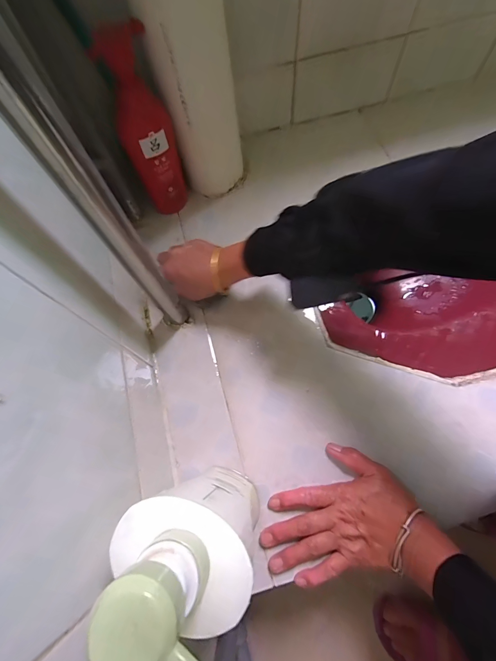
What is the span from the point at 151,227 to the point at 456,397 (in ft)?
1.742

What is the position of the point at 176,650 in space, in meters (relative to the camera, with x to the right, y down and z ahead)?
(-0.024, 0.108, 0.100)

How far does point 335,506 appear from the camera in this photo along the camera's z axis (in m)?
0.331

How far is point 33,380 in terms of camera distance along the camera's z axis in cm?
17.5

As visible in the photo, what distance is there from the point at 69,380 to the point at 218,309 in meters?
0.266

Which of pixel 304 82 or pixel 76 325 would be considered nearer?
pixel 76 325

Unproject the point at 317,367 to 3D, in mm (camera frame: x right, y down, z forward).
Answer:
(98, 51, 416)

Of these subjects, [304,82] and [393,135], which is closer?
[304,82]

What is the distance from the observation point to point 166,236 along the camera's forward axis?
516 millimetres

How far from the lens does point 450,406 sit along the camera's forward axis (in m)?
0.382

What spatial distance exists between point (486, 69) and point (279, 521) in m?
0.964

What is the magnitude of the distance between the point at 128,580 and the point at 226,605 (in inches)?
3.21

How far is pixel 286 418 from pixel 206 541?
24.2 centimetres

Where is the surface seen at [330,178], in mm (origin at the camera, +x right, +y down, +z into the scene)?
(158, -289, 566)

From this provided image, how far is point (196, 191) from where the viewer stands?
530 millimetres

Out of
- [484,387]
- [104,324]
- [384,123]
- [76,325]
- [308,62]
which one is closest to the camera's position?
[76,325]

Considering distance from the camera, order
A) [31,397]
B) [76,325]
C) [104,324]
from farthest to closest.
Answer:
1. [104,324]
2. [76,325]
3. [31,397]

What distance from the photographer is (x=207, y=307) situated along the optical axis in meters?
0.452

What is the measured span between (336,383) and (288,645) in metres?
0.406

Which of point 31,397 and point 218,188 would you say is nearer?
point 31,397

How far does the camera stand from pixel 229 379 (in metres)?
0.414

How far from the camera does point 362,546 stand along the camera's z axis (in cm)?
31.3

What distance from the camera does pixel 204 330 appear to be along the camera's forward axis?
1.448ft
